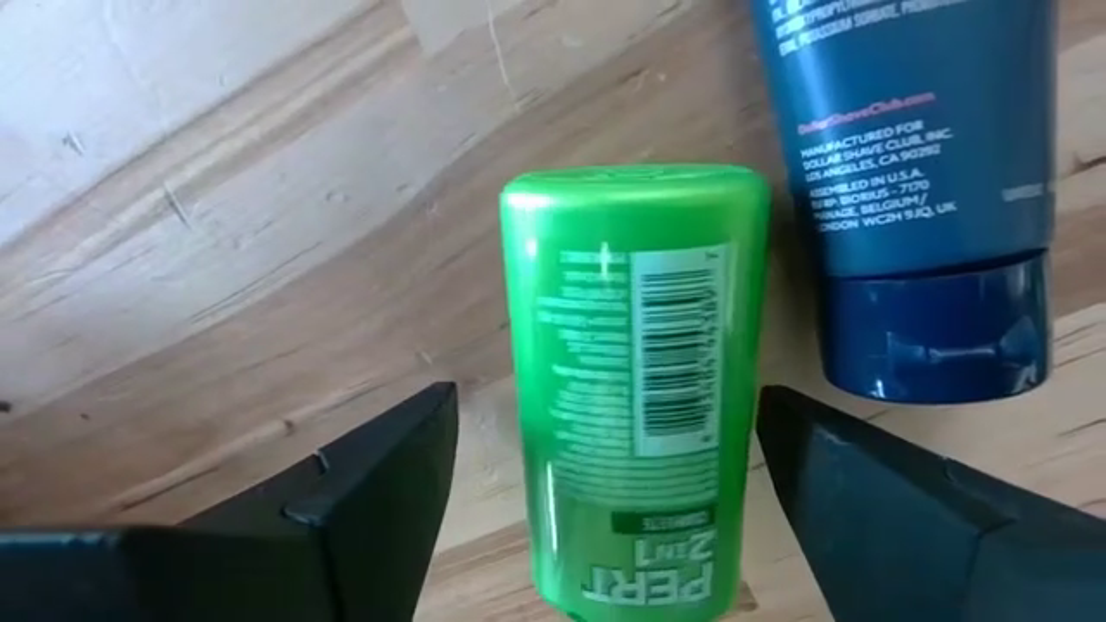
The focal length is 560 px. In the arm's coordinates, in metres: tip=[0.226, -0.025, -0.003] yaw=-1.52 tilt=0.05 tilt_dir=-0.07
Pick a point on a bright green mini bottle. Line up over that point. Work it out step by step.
Bright green mini bottle: pixel (631, 363)
Going straight down, the gripper lands at: (608, 413)
Gap right in the image ~ 0.000 m
Gap up in the image ~ 0.022 m
Image right, in the arm's axes = (cos(yaw), sin(yaw)) = (cos(-1.52), sin(-1.52)) = (0.051, -0.999)
Image up, in the arm's axes = (-sin(yaw), cos(yaw)) = (0.999, 0.051)
Move = gap right * image right + gap up * image up = 0.000 * (0.051, -0.999) + 0.022 * (0.999, 0.051) = (0.022, 0.001) m
New position = tip + move = (0.226, -0.025) + (0.022, 0.001) = (0.248, -0.024) m
Length of the move = sqrt(0.022**2 + 0.001**2) = 0.022 m
Lined up before moving (within 0.02 m)? 0.022 >= 0.02, so no
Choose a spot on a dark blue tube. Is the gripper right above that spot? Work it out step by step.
Dark blue tube: pixel (916, 190)
Going straight down, the gripper lands at: (608, 413)
Gap right in the image ~ 0.034 m
Gap up in the image ~ 0.044 m
Image right, in the arm's axes = (cos(yaw), sin(yaw)) = (cos(-1.52), sin(-1.52)) = (0.051, -0.999)
Image up, in the arm's axes = (-sin(yaw), cos(yaw)) = (0.999, 0.051)
Move = gap right * image right + gap up * image up = 0.034 * (0.051, -0.999) + 0.044 * (0.999, 0.051) = (0.046, -0.032) m
New position = tip + move = (0.226, -0.025) + (0.046, -0.032) = (0.272, -0.057) m
Length of the move = sqrt(0.046**2 + (-0.032)**2) = 0.056 m
Lined up (within 0.02 m)? 0.056 >= 0.02, so no
